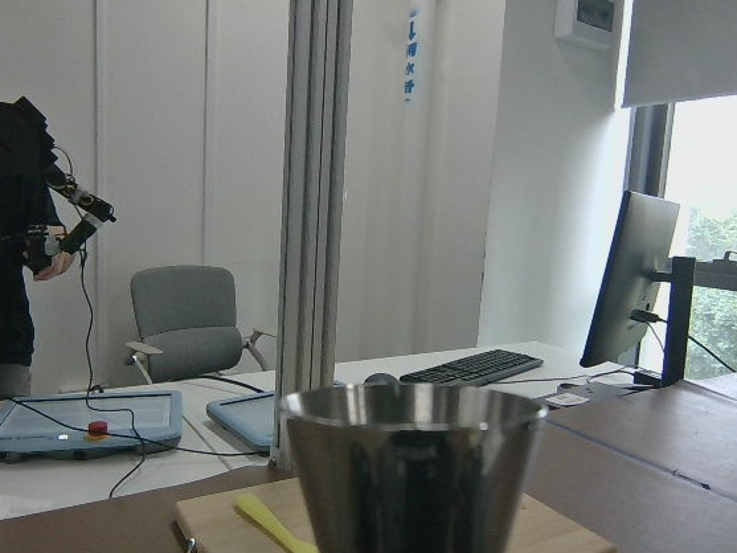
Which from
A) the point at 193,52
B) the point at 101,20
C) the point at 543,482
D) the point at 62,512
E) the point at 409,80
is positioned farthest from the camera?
the point at 409,80

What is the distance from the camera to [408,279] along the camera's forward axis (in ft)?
9.371

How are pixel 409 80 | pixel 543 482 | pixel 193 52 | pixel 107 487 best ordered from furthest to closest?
1. pixel 409 80
2. pixel 193 52
3. pixel 107 487
4. pixel 543 482

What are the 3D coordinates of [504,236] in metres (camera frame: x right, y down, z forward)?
(0.578, -0.171, 2.639)

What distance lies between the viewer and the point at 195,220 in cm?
255.5

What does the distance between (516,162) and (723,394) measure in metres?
1.667

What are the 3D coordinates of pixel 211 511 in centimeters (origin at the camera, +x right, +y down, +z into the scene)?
(-14.4, 21.6, 55.5)

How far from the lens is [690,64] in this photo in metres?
2.652

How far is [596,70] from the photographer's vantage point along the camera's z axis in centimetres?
285.7

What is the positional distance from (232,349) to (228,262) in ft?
1.436

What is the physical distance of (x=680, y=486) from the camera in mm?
718

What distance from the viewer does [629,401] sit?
3.399 feet

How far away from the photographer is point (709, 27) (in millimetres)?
2574

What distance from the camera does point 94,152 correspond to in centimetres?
229.8

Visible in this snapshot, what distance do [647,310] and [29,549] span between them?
49.29 inches

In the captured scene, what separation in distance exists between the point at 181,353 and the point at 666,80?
2344 millimetres

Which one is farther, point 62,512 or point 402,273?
point 402,273

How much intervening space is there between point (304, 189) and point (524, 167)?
2167 mm

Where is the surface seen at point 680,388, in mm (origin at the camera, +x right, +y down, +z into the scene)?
(572, 205, 1136)

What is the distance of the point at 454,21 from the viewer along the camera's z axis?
2.672 meters

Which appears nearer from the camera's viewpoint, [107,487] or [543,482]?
[543,482]

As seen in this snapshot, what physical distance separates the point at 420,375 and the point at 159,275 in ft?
4.115
